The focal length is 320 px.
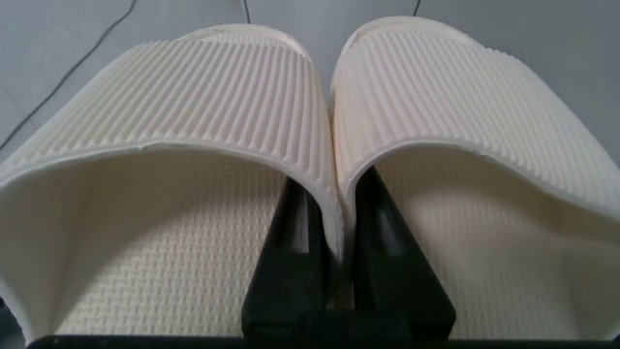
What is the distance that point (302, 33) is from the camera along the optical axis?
0.500 m

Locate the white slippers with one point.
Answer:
[194, 115]

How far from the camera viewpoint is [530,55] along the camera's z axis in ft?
1.519
